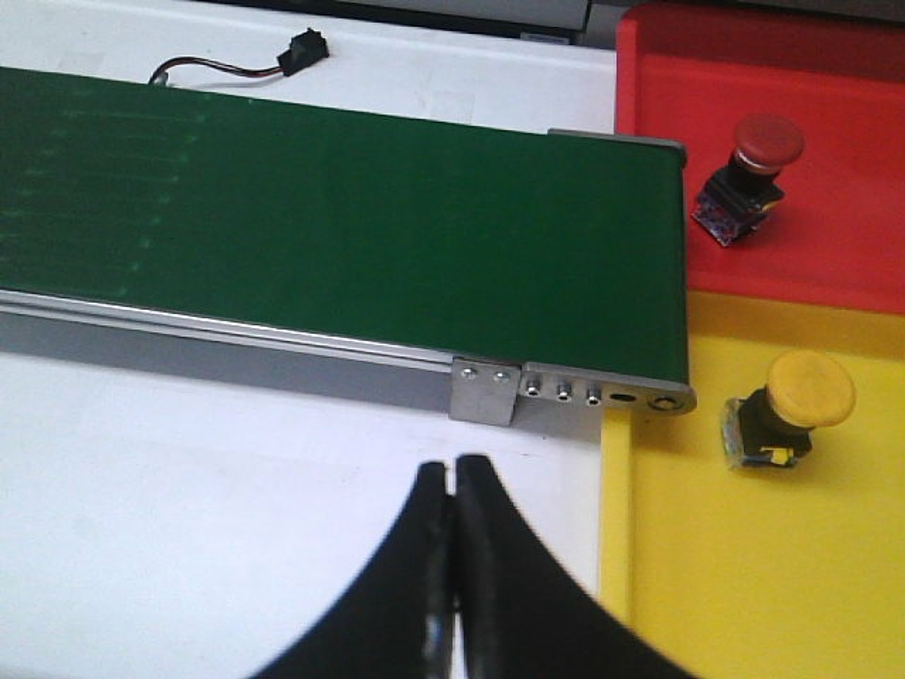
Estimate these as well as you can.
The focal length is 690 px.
> From the camera's view, which side of the gripper, right or left, is the same side the yellow button seen at [809, 388] is on?
Right.
> If the gripper's shell got scuffed by the red button seen at [768, 140], which side, right or left in the camera's view, would the scuff least likely be on?
Left.
> To bring the red button seen at [768, 140] and the gripper together by moving only the gripper, which way should it go in the camera view: right or left?
Right.
